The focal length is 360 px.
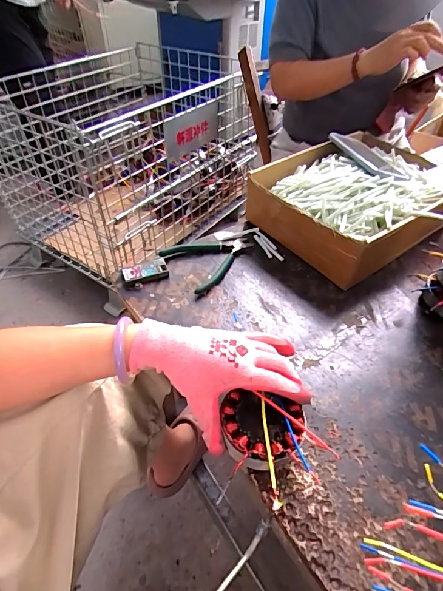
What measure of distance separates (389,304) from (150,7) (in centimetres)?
198.8

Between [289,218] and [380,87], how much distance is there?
490mm

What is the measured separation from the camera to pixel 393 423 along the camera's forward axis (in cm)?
40.1

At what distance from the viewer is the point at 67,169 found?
3.723 feet

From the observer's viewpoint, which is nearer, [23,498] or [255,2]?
[23,498]

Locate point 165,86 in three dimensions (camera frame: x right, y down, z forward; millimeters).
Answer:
(-243, -915, 1580)

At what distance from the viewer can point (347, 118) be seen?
898 millimetres

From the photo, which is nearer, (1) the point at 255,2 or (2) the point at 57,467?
(2) the point at 57,467

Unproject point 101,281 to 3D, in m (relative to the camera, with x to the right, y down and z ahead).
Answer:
(-0.404, -0.048, 1.210)

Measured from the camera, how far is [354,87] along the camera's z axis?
798 mm

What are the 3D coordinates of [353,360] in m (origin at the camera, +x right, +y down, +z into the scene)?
(0.168, 0.083, 0.459)

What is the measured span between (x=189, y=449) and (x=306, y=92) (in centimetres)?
89.4

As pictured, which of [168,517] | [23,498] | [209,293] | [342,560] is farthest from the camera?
[168,517]

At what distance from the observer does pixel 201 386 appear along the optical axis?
352 millimetres

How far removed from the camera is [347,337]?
483mm

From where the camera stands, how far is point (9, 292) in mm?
1356

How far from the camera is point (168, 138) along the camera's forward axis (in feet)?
3.544

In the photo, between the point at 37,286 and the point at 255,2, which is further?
the point at 255,2

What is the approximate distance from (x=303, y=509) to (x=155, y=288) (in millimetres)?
341

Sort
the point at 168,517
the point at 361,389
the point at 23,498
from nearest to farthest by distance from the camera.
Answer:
1. the point at 23,498
2. the point at 361,389
3. the point at 168,517

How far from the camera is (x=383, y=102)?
0.856m

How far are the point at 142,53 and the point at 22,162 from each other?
2.599 ft
